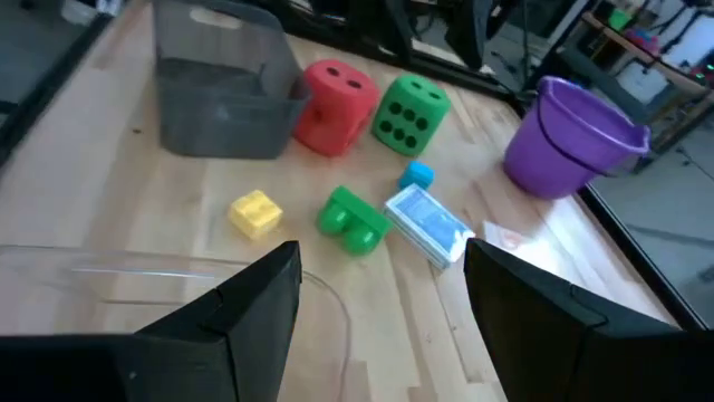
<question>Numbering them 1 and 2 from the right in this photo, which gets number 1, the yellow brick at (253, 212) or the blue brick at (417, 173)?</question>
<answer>the blue brick</answer>
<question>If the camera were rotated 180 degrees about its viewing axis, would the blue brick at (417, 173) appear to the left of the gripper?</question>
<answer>yes</answer>
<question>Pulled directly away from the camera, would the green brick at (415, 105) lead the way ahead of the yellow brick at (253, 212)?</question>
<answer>yes</answer>
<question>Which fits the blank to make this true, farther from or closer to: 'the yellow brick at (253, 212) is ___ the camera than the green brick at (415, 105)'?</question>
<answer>closer to</answer>
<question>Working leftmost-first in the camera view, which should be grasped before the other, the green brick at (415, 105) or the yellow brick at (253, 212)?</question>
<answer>the yellow brick</answer>
